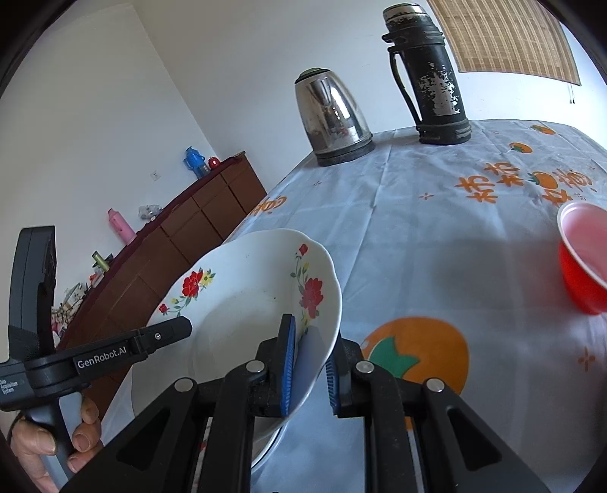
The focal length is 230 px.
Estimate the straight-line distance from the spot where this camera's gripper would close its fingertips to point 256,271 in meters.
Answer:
0.075

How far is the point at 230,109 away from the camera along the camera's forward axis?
190.4cm

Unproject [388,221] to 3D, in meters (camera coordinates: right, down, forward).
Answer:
(0.103, -0.049, 0.276)

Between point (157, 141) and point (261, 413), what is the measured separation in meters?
2.672

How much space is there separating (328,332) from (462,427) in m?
0.069

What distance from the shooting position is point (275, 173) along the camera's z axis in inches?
91.09

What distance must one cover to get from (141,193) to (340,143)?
2.144 m

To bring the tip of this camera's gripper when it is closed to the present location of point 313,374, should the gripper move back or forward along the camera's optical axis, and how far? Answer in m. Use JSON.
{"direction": "back", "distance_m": 0.041}

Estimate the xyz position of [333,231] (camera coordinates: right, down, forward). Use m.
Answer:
(0.037, -0.039, 0.310)

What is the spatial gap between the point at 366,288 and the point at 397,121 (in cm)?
174.2

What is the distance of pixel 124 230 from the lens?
1.518 meters

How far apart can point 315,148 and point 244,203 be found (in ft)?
6.263

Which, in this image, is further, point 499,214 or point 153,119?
point 153,119

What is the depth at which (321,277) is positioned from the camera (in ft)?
0.420

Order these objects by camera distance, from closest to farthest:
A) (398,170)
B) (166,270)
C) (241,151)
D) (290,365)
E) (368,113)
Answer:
(290,365) < (398,170) < (368,113) < (166,270) < (241,151)

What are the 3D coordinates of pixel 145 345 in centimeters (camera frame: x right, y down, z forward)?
(-10.0, 5.3, 11.3)

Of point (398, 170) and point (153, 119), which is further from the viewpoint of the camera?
point (153, 119)

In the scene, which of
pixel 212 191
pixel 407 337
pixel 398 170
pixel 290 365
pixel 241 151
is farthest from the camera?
pixel 241 151

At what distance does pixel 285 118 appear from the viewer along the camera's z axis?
180.1cm

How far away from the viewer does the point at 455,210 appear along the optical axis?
0.237 meters

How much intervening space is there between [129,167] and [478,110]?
298.3 cm

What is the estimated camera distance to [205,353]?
16.2 cm

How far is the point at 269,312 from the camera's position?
0.534 feet

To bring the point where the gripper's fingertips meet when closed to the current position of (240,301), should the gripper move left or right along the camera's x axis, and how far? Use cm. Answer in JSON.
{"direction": "left", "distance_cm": 5.4}

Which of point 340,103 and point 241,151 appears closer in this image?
point 340,103

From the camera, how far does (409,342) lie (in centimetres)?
15.7

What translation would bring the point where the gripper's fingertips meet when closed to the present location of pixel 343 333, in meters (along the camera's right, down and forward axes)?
(0.031, 0.025, 0.060)
